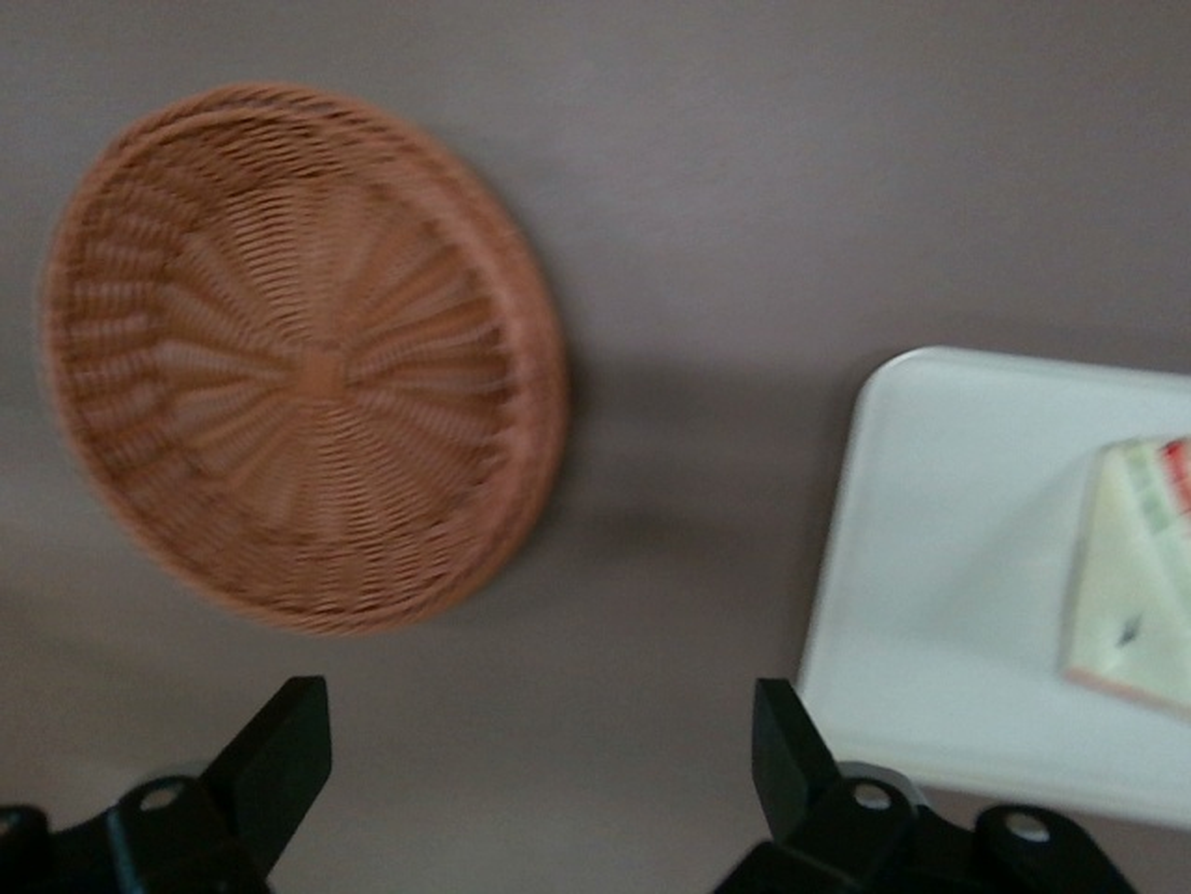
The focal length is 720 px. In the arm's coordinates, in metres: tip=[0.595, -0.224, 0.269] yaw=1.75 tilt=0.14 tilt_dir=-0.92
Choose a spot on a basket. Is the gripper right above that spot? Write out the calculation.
Basket: at (298, 354)
Going straight down, the gripper lands at: (634, 442)
Error right in the picture ≈ -0.198 m
Error up in the picture ≈ 0.051 m
Picture right, in the arm's axes = (cos(yaw), sin(yaw)) = (cos(1.75), sin(1.75)) = (-0.178, 0.984)
Picture up, in the arm's axes = (-sin(yaw), cos(yaw)) = (-0.984, -0.178)
Move = error right * picture right + error up * picture up = -0.198 * (-0.178, 0.984) + 0.051 * (-0.984, -0.178) = (-0.015, -0.204) m
Goal = tip + move = (0.595, -0.224) + (-0.015, -0.204) = (0.580, -0.428) m
Distance to move = sqrt((-0.015)^2 + (-0.204)^2) = 0.205 m
Lined up (within 0.02 m)? 0.205 >= 0.02, so no
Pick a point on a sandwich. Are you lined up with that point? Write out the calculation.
Sandwich: at (1136, 595)
Going straight down, the gripper lands at: (634, 442)
Error right in the picture ≈ 0.281 m
Error up in the picture ≈ -0.081 m
Picture right, in the arm's axes = (cos(yaw), sin(yaw)) = (cos(1.75), sin(1.75)) = (-0.178, 0.984)
Picture up, in the arm's axes = (-sin(yaw), cos(yaw)) = (-0.984, -0.178)
Move = error right * picture right + error up * picture up = 0.281 * (-0.178, 0.984) + (-0.081) * (-0.984, -0.178) = (0.030, 0.291) m
Goal = tip + move = (0.595, -0.224) + (0.030, 0.291) = (0.625, 0.067) m
Distance to move = sqrt(0.030^2 + 0.291^2) = 0.293 m
Lined up (within 0.02 m)? 0.293 >= 0.02, so no
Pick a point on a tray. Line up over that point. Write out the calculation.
Tray: at (929, 613)
Going straight down, the gripper lands at: (634, 442)
Error right in the picture ≈ 0.176 m
Error up in the picture ≈ -0.102 m
Picture right, in the arm's axes = (cos(yaw), sin(yaw)) = (cos(1.75), sin(1.75)) = (-0.178, 0.984)
Picture up, in the arm's axes = (-sin(yaw), cos(yaw)) = (-0.984, -0.178)
Move = error right * picture right + error up * picture up = 0.176 * (-0.178, 0.984) + (-0.102) * (-0.984, -0.178) = (0.069, 0.191) m
Goal = tip + move = (0.595, -0.224) + (0.069, 0.191) = (0.664, -0.033) m
Distance to move = sqrt(0.069^2 + 0.191^2) = 0.203 m
Lined up to begin with (within 0.02 m)? 0.203 >= 0.02, so no
